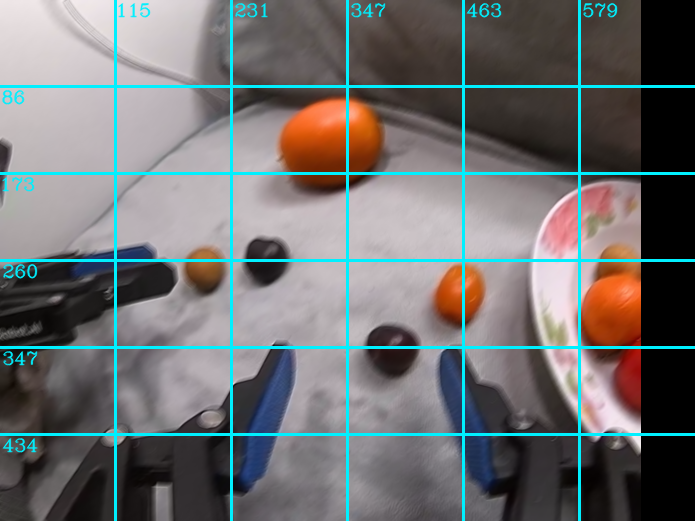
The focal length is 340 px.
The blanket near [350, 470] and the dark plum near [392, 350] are 5.6 centimetres apart.
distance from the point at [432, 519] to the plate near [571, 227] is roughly 15.5 centimetres
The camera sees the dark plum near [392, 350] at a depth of 13.9 centimetres.
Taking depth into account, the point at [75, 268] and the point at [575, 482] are 26.1 centimetres apart.
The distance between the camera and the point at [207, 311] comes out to 20.1 centimetres.
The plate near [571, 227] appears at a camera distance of 14.1 centimetres.
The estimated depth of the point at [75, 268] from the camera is 18.0 centimetres.
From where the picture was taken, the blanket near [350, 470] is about 12.2 centimetres away.
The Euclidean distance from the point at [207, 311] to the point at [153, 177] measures 23.0 centimetres.
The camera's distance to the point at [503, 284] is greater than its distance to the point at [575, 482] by 10.7 centimetres.
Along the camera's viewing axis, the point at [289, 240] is 22.3 centimetres out.
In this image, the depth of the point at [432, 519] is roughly 9.9 centimetres.
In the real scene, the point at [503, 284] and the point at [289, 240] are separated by 13.5 centimetres, point to point.
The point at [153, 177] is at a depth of 34.8 centimetres.
